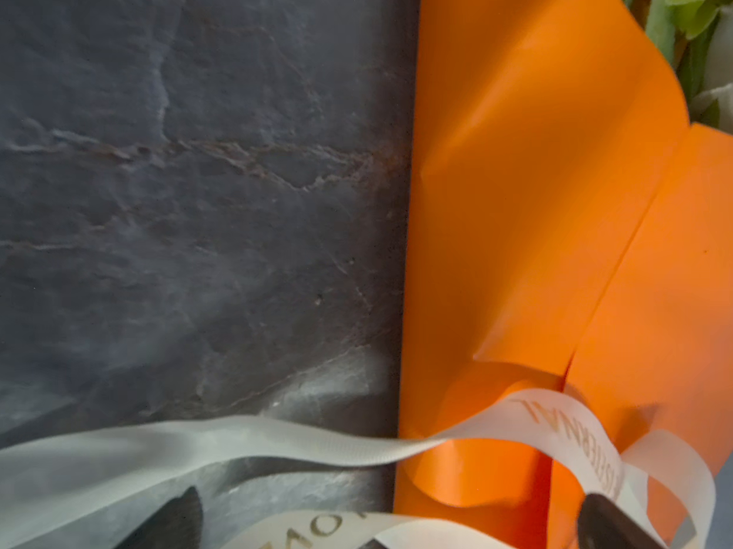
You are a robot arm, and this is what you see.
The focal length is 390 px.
### Tell me: the surface at (x=362, y=304) or the surface at (x=184, y=291), which is nearer the camera?
From the camera's viewpoint, the closer of the surface at (x=362, y=304) and the surface at (x=184, y=291) is the surface at (x=184, y=291).

### From where this photo was taken, how far away is the surface at (x=395, y=264)?
The surface at (x=395, y=264) appears at a camera distance of 5.2 inches.

### Depth reading at the surface at (x=459, y=123)?
The estimated depth of the surface at (x=459, y=123) from the camera is 3.9 inches.

### When you look at this photo, can you tell me which of the two, the surface at (x=185, y=535) or the surface at (x=689, y=235), is positioned farther away from the camera that took it?
Between the surface at (x=185, y=535) and the surface at (x=689, y=235), the more distant from the lens is the surface at (x=689, y=235).

